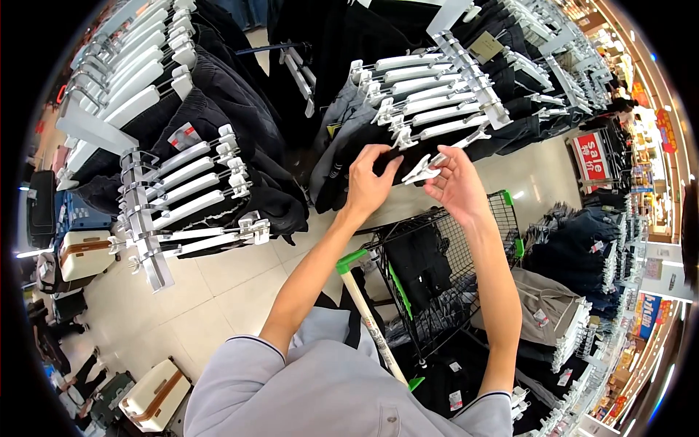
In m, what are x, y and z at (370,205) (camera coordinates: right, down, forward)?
(0.018, -0.048, 0.379)

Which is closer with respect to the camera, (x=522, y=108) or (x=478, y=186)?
(x=478, y=186)

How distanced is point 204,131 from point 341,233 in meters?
0.307

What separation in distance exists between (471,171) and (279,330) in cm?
37.8

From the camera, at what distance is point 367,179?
1.196ft

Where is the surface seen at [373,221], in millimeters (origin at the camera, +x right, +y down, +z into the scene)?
(91, -82, 1525)

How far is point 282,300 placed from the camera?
1.215ft

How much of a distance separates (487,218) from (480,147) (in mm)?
622

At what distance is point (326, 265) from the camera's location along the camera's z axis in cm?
38.8

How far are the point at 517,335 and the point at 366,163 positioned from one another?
40.9 centimetres

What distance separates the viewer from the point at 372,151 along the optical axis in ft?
1.204

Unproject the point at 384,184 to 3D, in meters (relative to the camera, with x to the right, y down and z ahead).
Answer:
(0.042, -0.083, 0.376)

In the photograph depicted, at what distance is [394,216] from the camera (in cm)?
159.1

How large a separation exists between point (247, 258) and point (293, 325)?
1199 mm

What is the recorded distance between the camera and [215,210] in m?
0.339

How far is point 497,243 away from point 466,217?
0.065 meters

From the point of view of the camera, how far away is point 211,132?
0.929 feet

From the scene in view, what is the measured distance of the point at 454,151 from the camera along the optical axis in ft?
0.955

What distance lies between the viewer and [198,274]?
118.6 centimetres
